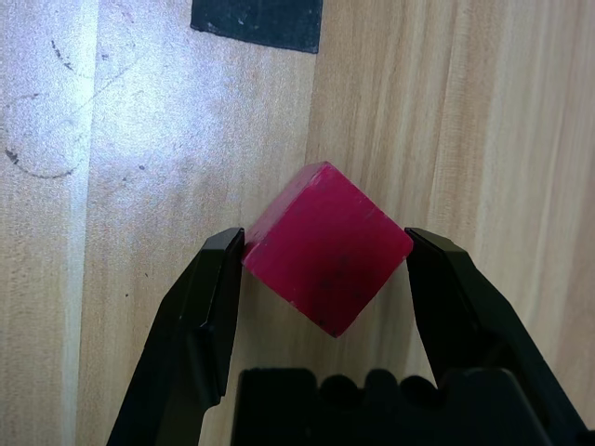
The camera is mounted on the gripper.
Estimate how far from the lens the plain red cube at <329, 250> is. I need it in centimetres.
11 cm.
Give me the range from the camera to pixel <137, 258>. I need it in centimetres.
14 cm.
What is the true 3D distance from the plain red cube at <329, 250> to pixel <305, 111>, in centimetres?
6 cm.
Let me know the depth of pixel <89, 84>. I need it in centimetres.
13 cm.
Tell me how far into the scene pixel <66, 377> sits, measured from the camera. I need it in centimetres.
13 cm.
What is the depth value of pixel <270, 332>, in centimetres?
15 cm.
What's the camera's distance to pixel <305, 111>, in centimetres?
14 cm.
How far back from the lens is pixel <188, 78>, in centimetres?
14 cm.
